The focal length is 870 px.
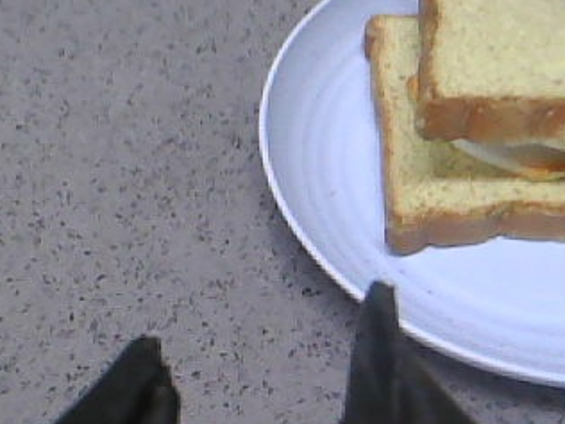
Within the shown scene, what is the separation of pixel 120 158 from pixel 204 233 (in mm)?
55

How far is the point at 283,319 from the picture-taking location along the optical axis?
315mm

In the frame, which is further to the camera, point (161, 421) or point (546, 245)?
point (546, 245)

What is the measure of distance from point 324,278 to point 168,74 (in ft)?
0.431

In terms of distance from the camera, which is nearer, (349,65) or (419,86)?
(419,86)

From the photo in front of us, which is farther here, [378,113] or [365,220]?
[378,113]

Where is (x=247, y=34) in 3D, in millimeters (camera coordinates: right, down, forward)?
(-16, -83, 412)

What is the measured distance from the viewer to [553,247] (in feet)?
1.068

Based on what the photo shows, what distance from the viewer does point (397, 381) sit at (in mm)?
105

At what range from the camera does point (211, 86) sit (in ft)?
1.282

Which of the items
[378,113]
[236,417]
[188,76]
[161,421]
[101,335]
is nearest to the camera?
[161,421]

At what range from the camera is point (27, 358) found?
0.310 meters

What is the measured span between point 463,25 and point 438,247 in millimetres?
81

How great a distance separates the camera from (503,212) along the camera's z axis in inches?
12.42

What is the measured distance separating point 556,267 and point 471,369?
0.052 metres

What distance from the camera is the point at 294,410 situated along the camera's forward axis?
293 mm

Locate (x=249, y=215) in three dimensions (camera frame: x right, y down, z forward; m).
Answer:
(-0.013, 0.001, 0.345)

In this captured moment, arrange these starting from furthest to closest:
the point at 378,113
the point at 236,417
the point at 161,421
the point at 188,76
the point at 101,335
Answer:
the point at 188,76 > the point at 378,113 > the point at 101,335 > the point at 236,417 > the point at 161,421

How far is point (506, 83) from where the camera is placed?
29.4 centimetres

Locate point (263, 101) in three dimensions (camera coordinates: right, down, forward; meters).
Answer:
(-0.007, -0.043, 0.338)

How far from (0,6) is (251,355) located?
236 millimetres

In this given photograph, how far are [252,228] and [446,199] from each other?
0.248 ft

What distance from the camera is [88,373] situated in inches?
12.01
